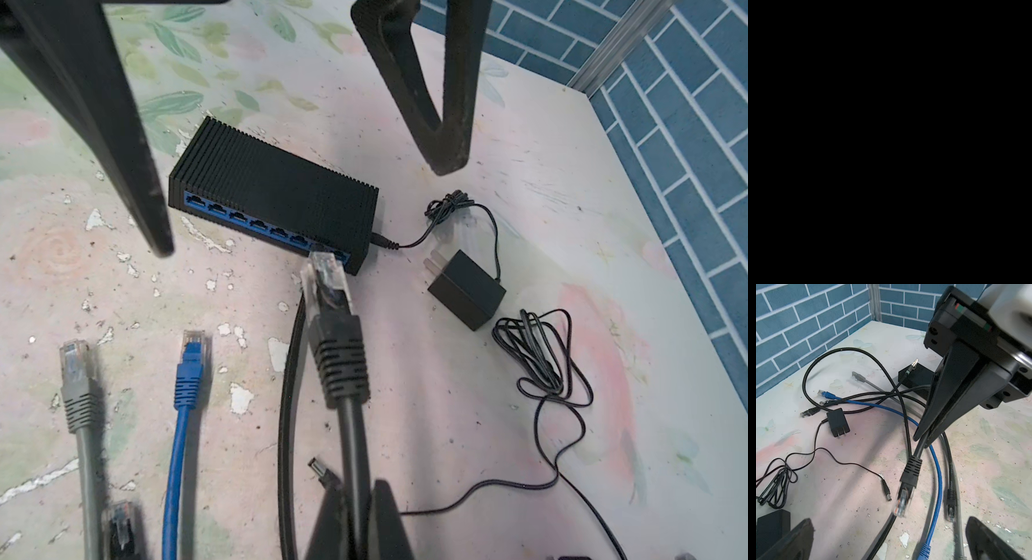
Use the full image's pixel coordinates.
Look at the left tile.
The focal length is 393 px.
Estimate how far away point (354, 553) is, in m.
0.078
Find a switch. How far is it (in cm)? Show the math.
Pixel: (274, 184)
Endpoints: (260, 239), (296, 155)
Apparent span = √((296 - 260)² + (239 - 155)²) = 91 px
True span ≈ 6.8 cm
Distance = focal length · true span / apparent span = 393 · 6.8 / 91 = 29.4 cm
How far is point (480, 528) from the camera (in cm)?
23.9
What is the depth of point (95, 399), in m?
0.199
